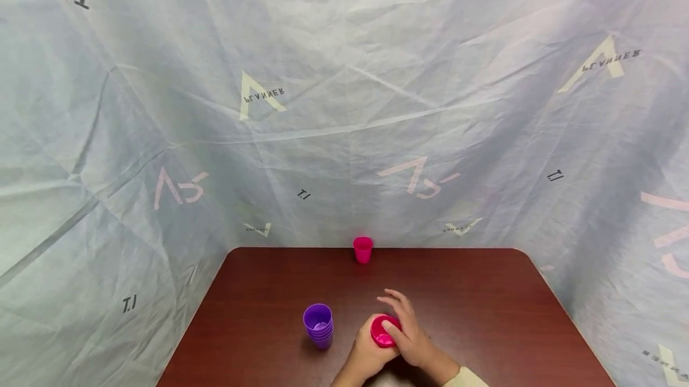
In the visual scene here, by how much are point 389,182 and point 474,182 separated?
0.711 ft

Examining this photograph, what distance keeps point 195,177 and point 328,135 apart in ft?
1.285

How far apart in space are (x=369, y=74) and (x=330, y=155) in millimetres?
195

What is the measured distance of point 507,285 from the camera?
742 mm

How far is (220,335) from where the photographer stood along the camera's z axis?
2.190ft

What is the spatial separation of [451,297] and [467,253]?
0.217 m

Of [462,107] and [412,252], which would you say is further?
[412,252]

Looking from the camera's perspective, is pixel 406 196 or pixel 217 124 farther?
pixel 406 196

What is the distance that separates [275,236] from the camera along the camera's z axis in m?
0.860

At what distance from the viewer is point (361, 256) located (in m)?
0.817

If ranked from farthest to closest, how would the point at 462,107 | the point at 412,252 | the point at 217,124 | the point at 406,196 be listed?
1. the point at 412,252
2. the point at 406,196
3. the point at 217,124
4. the point at 462,107

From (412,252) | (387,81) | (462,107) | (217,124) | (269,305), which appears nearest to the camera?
(387,81)

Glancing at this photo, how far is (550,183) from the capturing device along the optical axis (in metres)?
0.649

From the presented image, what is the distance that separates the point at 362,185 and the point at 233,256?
583 millimetres

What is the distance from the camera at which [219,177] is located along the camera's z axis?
0.669 meters

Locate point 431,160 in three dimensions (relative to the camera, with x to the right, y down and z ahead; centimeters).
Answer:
(19.2, -8.1, 56.0)

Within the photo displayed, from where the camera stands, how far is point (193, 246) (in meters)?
0.694

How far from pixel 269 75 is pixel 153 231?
0.428 meters

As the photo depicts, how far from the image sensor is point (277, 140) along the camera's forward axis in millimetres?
535

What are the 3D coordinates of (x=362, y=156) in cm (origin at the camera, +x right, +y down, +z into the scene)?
(4.2, -8.8, 55.1)

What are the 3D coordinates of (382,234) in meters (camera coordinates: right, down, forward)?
(0.119, 0.142, 0.779)

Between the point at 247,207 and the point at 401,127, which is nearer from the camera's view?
the point at 401,127

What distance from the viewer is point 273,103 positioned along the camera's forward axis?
1.565ft
